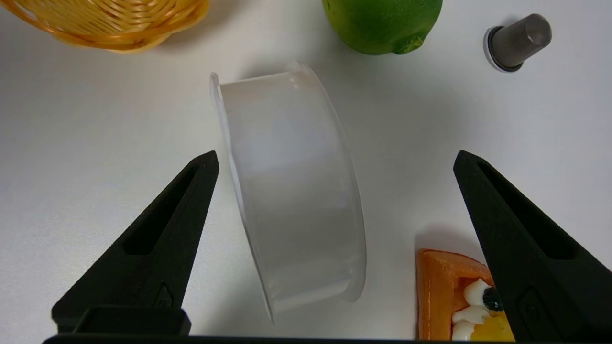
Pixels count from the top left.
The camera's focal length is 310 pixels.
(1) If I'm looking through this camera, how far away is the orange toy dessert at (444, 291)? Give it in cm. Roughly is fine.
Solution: 18 centimeters.
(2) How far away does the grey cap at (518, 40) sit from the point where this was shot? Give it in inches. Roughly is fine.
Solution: 8 inches.
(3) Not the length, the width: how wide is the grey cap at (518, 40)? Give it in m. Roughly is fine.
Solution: 0.03 meters.
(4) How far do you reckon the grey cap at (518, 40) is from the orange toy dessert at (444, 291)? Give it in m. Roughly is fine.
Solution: 0.17 meters.
